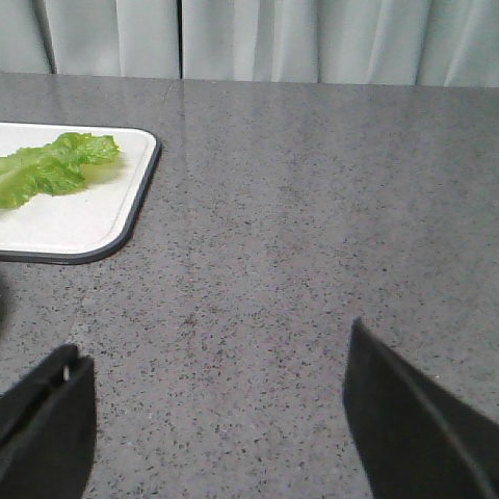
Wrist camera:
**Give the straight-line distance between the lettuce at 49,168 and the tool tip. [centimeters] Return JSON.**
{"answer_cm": 43.8}

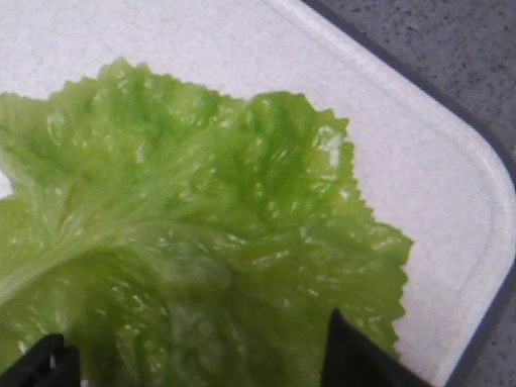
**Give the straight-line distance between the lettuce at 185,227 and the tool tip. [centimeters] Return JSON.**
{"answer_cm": 3.9}

